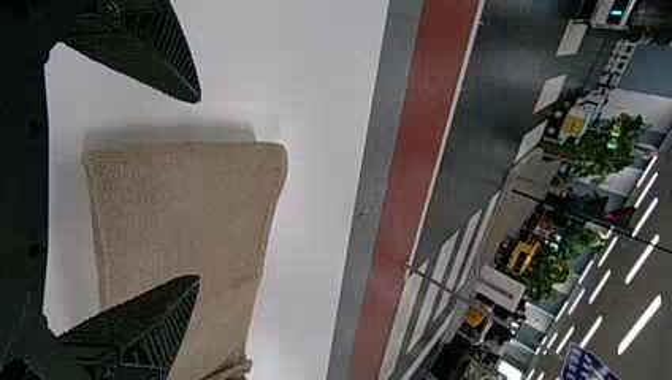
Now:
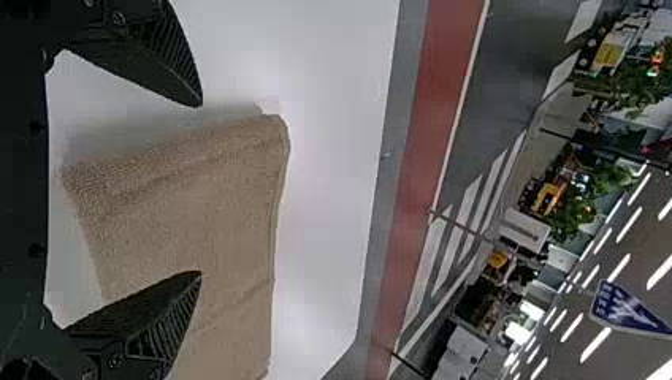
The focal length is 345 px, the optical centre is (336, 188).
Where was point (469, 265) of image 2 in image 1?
[445, 322]
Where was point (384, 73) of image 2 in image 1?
[354, 165]
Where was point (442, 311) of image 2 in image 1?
[418, 369]
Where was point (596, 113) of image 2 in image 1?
[566, 176]
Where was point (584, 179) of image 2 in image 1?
[556, 239]
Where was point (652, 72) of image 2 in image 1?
[611, 144]
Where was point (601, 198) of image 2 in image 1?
[573, 259]
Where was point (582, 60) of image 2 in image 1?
[550, 129]
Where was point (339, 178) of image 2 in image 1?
[312, 250]
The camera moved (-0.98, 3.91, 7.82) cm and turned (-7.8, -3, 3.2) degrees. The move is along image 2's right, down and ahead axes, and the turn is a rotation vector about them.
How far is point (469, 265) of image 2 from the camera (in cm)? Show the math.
Match in image 1: (445, 322)
Lens distortion: small
Corrected for the turn = (445, 322) rotated by (7.8, 3, -3.2) degrees = (466, 266)
Disparity in x = 466 − 469 = -3 px, too small to triangulate
Depth ≈ 724.7 cm
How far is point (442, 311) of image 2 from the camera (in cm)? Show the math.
Match in image 1: (418, 369)
Lens distortion: small
Corrected for the turn = (418, 369) rotated by (7.8, 3, -3.2) degrees = (440, 310)
Disparity in x = 440 − 442 = -2 px, too small to triangulate
Depth ≈ 698.0 cm
